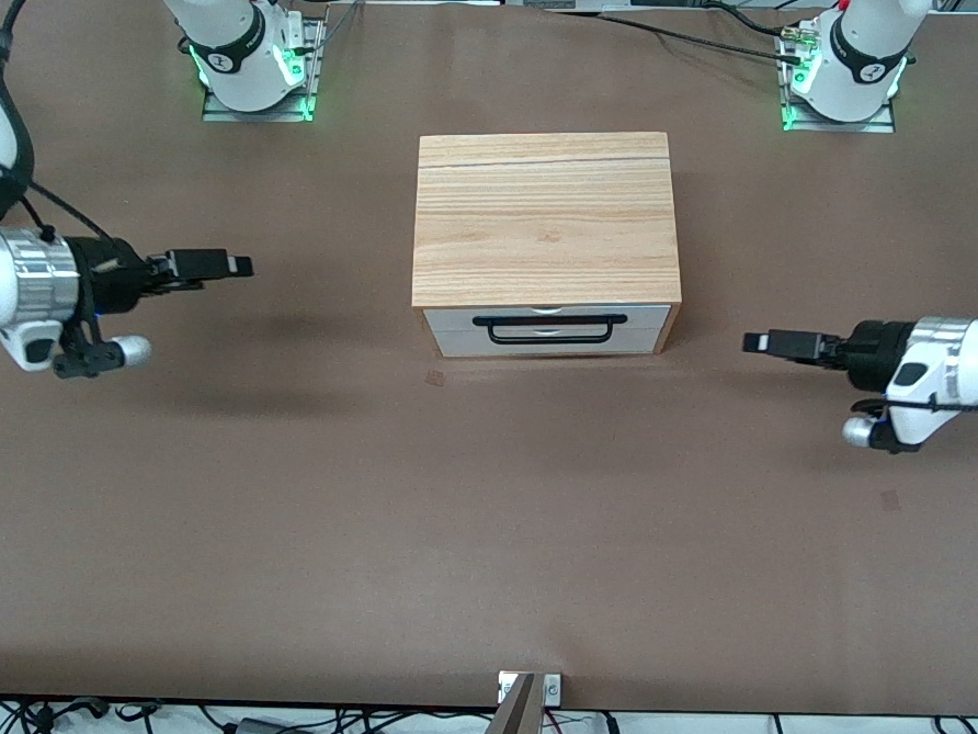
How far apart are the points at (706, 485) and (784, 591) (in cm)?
17.9
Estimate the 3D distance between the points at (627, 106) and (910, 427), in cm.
81.8
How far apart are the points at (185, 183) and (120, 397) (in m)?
0.39
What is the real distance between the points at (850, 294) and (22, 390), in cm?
131.1
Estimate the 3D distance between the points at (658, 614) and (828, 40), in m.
0.96
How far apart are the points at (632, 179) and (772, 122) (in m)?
0.44
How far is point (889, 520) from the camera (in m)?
1.04
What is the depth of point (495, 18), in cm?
132.3
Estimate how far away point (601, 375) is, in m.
1.11
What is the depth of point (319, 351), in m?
1.13
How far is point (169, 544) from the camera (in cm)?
102.9
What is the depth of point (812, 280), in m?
1.16
